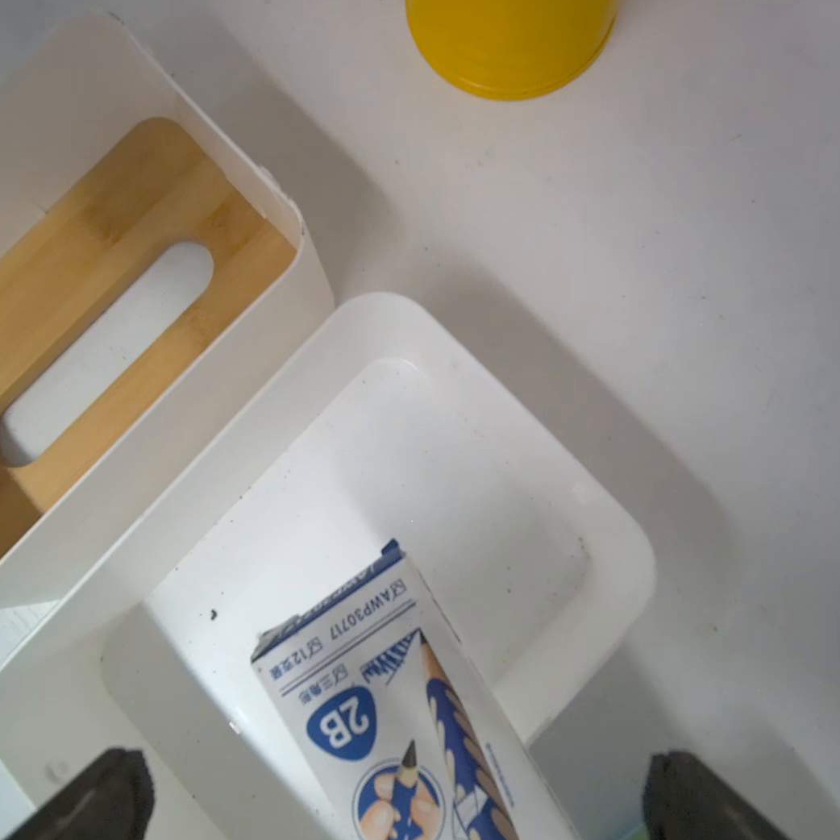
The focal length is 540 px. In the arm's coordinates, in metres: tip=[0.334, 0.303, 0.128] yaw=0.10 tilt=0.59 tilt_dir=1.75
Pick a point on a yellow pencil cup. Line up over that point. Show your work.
Yellow pencil cup: at (506, 43)
Going straight down, the gripper lands at: (397, 709)
Gap right in the picture ≈ 0.039 m
Gap up in the picture ≈ 0.215 m
Picture right, in the arm's axes = (cos(yaw), sin(yaw)) = (cos(0.10), sin(0.10)) = (0.995, 0.100)
Picture up, in the arm's axes = (-sin(yaw), cos(yaw)) = (-0.100, 0.995)
Move = gap right · picture right + gap up · picture up = 0.039 · (0.995, 0.100) + 0.215 · (-0.100, 0.995) = (0.017, 0.218) m
New position = tip + move = (0.334, 0.303) + (0.017, 0.218) = (0.351, 0.521) m
Distance to move = √(0.017² + 0.218²) = 0.219 m
Already lined up (within 0.02 m)? 0.219 ≥ 0.02, so no
